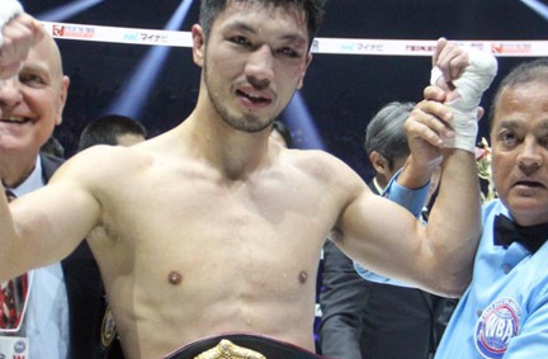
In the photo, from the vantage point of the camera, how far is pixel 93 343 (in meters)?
1.55

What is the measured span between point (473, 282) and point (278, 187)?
433mm

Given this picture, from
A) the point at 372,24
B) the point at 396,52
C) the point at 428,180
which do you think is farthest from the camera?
the point at 372,24

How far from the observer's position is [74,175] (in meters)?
1.34

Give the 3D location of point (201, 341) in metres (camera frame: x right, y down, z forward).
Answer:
(-0.12, 0.26, 1.30)

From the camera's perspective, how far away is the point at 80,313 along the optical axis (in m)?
1.56

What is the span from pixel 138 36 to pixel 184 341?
286 inches

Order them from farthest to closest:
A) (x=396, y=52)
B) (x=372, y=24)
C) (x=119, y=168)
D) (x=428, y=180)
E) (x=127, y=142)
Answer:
(x=372, y=24) → (x=396, y=52) → (x=127, y=142) → (x=428, y=180) → (x=119, y=168)

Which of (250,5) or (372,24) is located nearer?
(250,5)

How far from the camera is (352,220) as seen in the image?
1.59 m

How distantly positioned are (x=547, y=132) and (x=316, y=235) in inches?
18.0

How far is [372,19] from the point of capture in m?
10.9

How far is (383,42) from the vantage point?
8711 mm

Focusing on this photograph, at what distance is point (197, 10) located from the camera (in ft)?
33.0

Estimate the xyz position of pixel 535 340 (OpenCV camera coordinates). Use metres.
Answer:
(0.44, 0.27, 1.40)

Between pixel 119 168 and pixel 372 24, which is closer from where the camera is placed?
pixel 119 168

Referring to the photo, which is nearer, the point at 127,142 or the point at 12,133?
the point at 12,133

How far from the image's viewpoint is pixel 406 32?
10869mm

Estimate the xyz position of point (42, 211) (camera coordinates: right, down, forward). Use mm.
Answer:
(-348, 48, 1237)

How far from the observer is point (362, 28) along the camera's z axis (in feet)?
35.7

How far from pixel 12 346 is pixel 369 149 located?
159 centimetres

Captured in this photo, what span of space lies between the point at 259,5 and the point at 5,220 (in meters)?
0.57

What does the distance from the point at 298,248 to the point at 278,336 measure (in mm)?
164
